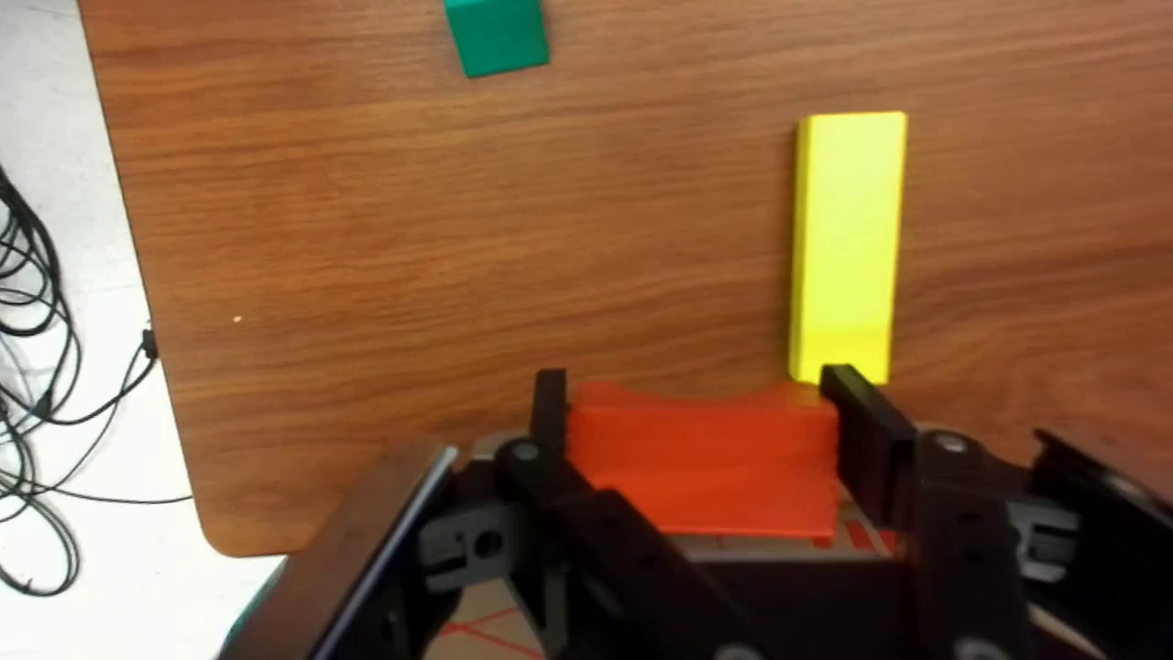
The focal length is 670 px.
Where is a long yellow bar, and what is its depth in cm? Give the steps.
Location: (848, 242)
Endpoints: (793, 246), (898, 249)
Span in the image = sqrt((898 - 793)^2 + (249 - 246)^2) = 105 px
Actual span: about 3.3 cm
Distance = focal length * actual span / span in the image = 670 * 3.3 / 105 = 21.1 cm
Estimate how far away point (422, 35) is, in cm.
23.2
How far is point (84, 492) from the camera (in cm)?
109.1
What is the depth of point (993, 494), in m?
0.10
